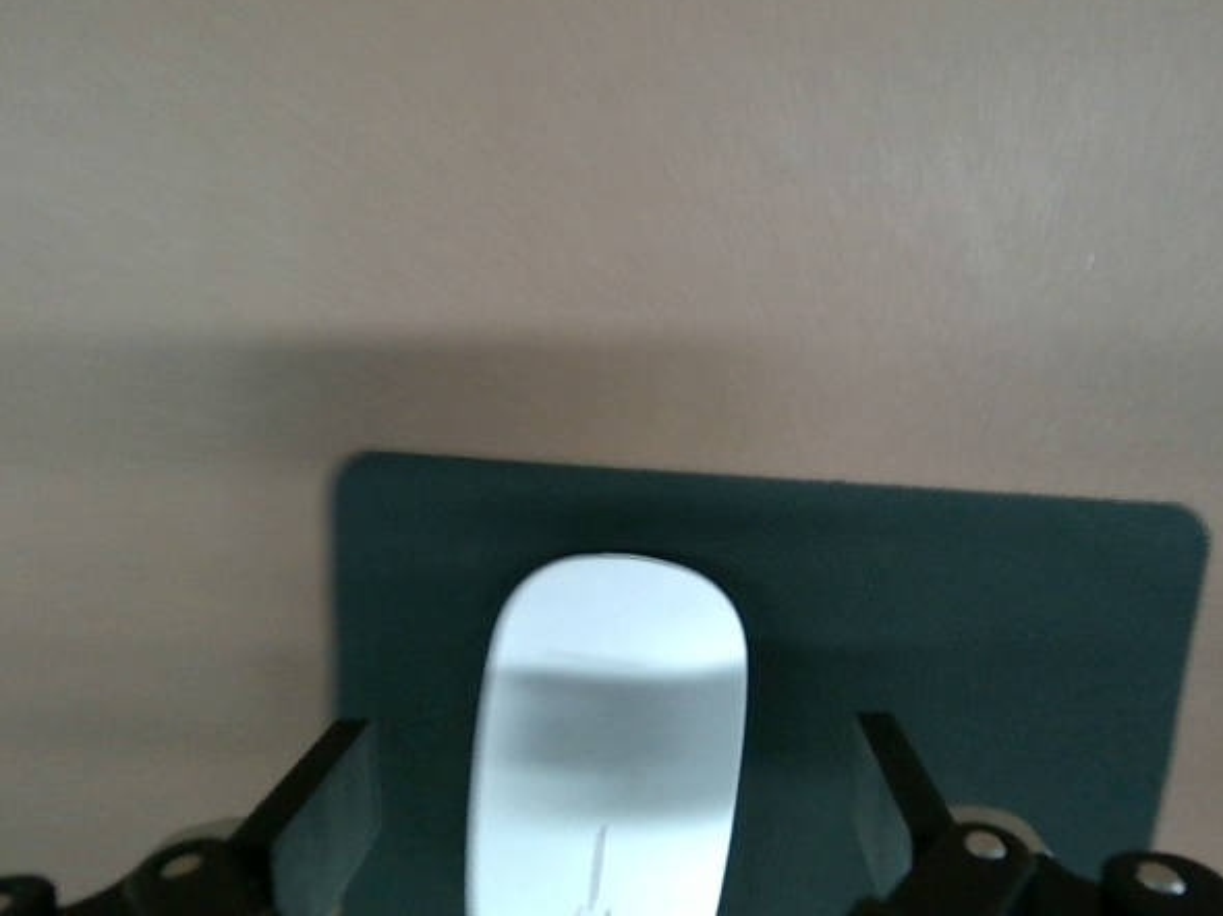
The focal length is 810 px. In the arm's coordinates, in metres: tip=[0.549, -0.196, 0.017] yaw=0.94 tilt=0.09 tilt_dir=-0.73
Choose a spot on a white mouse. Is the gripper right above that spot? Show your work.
White mouse: at (610, 734)
Where the gripper would land: (623, 696)
Error right in the picture ~ -0.003 m
Error up in the picture ~ -0.008 m
Picture right, in the arm's axes = (cos(yaw), sin(yaw)) = (cos(0.94), sin(0.94)) = (0.590, 0.808)
Picture up, in the arm's axes = (-sin(yaw), cos(yaw)) = (-0.808, 0.590)
Move = error right * picture right + error up * picture up = -0.003 * (0.590, 0.808) + (-0.008) * (-0.808, 0.590) = (0.005, -0.007) m
New position = tip + move = (0.549, -0.196) + (0.005, -0.007) = (0.554, -0.203) m
Length of the move = sqrt(0.005**2 + (-0.007)**2) = 0.009 m
Lined up (within 0.02 m)? 0.009 < 0.02, so yes
